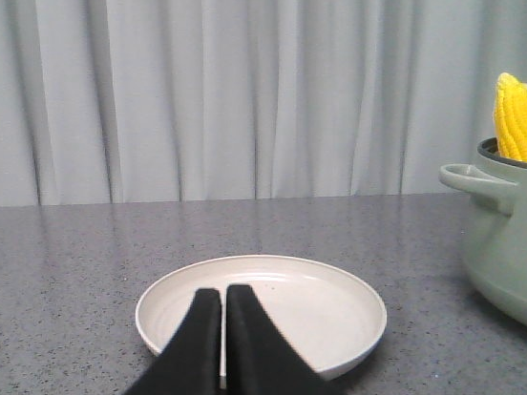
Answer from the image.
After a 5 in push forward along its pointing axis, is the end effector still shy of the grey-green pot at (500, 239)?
yep
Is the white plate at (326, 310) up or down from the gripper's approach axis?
down
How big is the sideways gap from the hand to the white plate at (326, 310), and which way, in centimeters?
9 cm to the right
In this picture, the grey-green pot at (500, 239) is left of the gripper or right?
right
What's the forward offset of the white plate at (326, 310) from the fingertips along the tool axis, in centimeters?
24 cm
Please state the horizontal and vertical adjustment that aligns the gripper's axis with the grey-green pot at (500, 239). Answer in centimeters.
21 cm to the right; 9 cm down
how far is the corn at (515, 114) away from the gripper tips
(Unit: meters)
0.40 m
